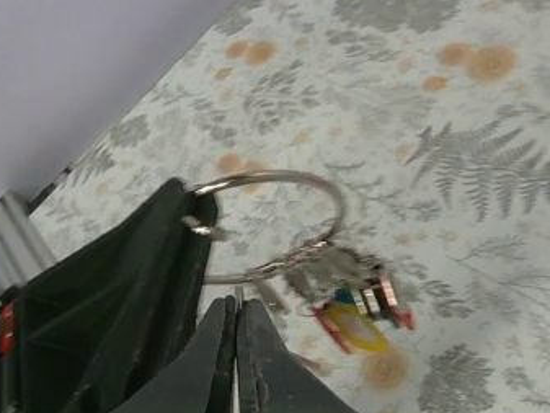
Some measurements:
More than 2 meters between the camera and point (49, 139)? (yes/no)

No

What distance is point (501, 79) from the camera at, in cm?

62.1 centimeters

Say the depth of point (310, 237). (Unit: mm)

625 millimeters

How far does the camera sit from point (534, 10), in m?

0.644 meters

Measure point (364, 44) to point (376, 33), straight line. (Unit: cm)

1.8 centimeters

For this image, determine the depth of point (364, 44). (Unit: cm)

72.2 centimeters

